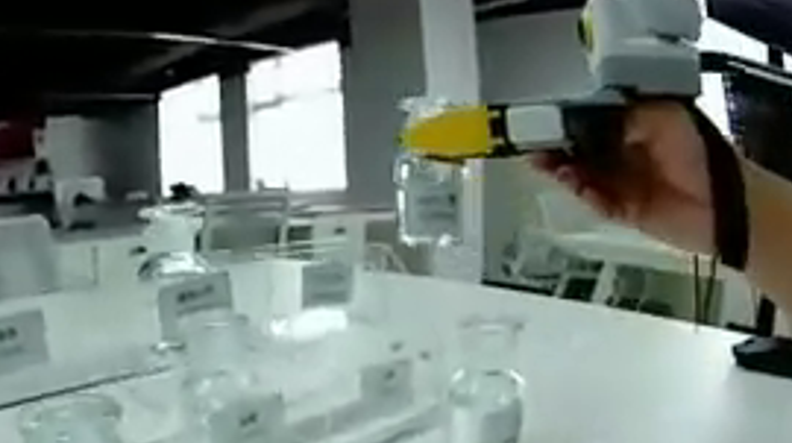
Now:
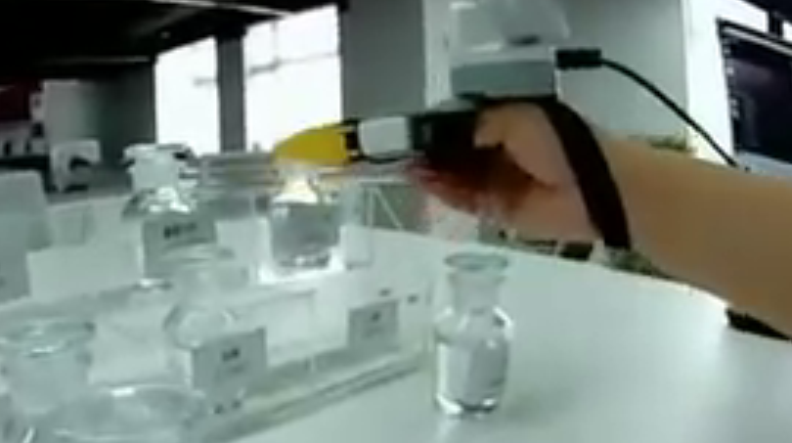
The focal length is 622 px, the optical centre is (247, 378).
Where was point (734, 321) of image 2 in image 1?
[741, 360]
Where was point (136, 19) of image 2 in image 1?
[140, 56]
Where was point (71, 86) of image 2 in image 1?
[75, 122]
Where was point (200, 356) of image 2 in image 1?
[218, 420]
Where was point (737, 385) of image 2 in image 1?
[747, 427]
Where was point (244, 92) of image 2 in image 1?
[248, 128]
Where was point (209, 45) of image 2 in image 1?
[212, 82]
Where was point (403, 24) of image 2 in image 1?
[404, 60]
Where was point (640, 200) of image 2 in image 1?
moved
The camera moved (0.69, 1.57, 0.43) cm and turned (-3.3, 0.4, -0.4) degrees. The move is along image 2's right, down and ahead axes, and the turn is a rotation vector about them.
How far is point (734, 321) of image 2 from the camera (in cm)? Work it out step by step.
Match in image 1: (741, 360)
Lens distortion: too large to triangulate
Depth: about 50.2 cm
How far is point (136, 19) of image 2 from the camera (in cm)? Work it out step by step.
Match in image 1: (140, 56)
Lens distortion: too large to triangulate
Depth: about 503.6 cm
